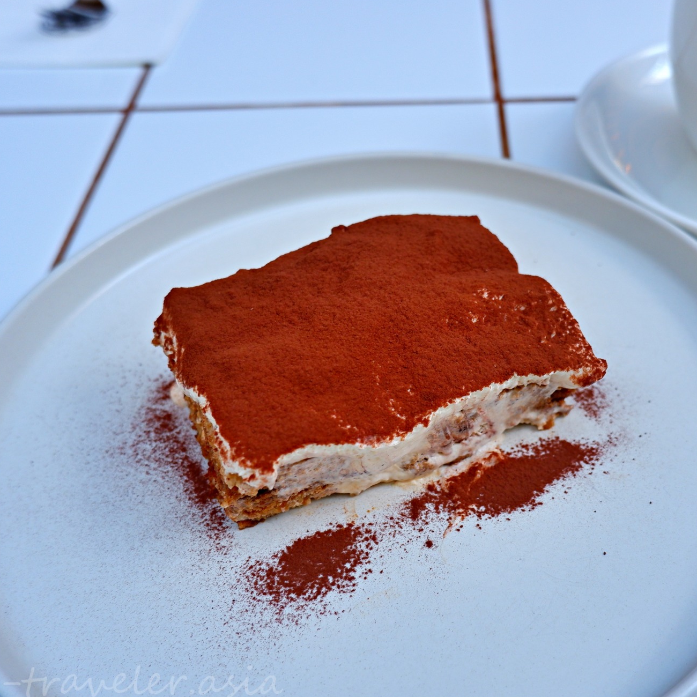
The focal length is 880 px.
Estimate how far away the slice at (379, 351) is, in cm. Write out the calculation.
Edges: (196, 437), (563, 299)
Actual size ≈ 10.3 cm
Size in the image = √((563 - 196)² + (437 - 299)²) = 392 px
Distance = focal length × actual size / size in the image = 880 × 10.3 / 392 = 23.1 cm
